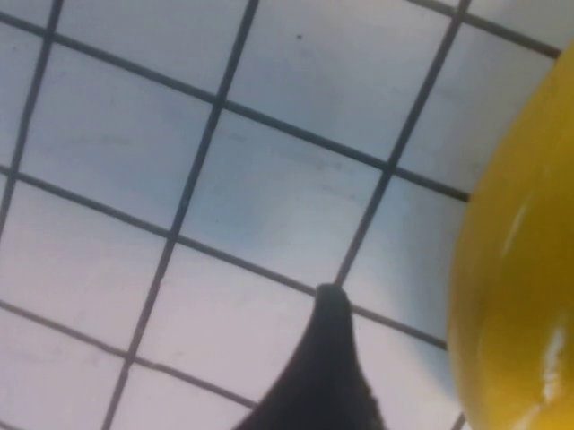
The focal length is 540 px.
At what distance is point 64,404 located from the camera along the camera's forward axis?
17.4cm

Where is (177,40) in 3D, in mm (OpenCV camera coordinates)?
(-27, -47, 141)

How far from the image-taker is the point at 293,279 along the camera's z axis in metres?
0.158

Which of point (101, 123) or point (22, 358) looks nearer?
point (101, 123)

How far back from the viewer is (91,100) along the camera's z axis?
0.486 ft

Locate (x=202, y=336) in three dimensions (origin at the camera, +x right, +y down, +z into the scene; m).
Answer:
(-0.024, 0.036, 0.166)

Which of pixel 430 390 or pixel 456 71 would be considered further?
pixel 430 390

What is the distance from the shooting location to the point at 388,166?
0.492 feet

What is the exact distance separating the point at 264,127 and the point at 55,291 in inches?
3.17

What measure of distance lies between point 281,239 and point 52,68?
78mm

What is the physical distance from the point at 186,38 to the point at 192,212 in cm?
4.7

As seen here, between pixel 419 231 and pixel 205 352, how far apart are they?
75 mm

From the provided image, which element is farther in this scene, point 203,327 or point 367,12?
point 203,327

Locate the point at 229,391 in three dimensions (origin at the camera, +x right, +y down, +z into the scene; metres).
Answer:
(-0.016, 0.053, 0.169)

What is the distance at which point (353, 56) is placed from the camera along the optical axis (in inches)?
5.49

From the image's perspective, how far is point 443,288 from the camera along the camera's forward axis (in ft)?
0.519

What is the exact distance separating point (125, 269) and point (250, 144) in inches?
2.09

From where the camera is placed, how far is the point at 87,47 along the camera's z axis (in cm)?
14.6

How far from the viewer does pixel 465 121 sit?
142 millimetres

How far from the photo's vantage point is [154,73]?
0.479 ft
